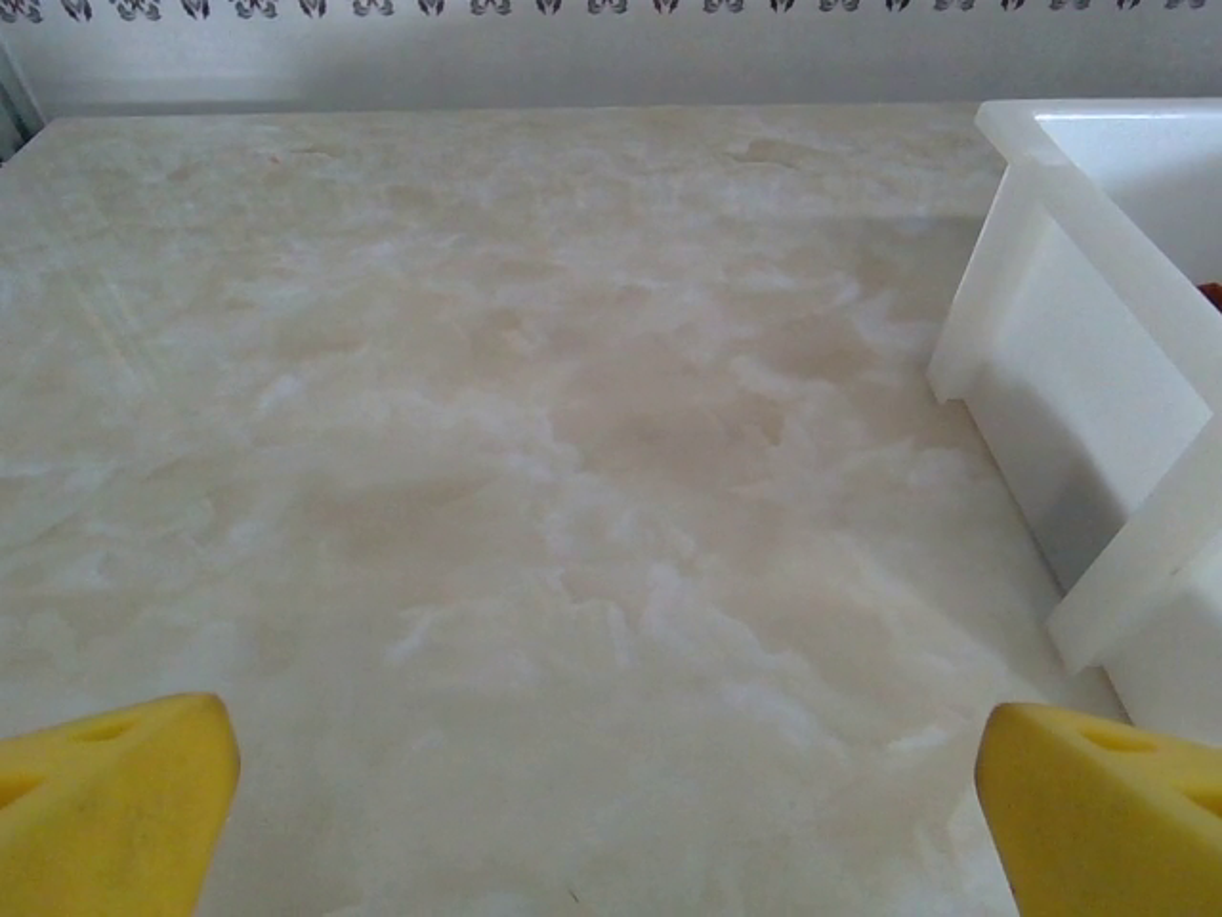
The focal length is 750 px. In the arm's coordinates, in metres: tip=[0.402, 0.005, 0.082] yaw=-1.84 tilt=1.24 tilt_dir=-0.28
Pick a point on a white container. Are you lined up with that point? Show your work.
White container: pixel (1079, 348)
Spot straight below the gripper: (595, 899)
Gap right in the image ≈ 0.111 m
Gap up in the image ≈ 0.101 m
Image right, in the arm's axes = (cos(yaw), sin(yaw)) = (cos(-1.84), sin(-1.84)) = (-0.266, -0.964)
Image up, in the arm's axes = (-sin(yaw), cos(yaw)) = (0.964, -0.266)
Move = gap right * image right + gap up * image up = 0.111 * (-0.266, -0.964) + 0.101 * (0.964, -0.266) = (0.068, -0.134) m
Target = tip + move = (0.402, 0.005) + (0.068, -0.134) = (0.470, -0.129) m
Distance to move = sqrt(0.068^2 + (-0.134)^2) = 0.150 m
Lined up (within 0.02 m)? 0.150 >= 0.02, so no
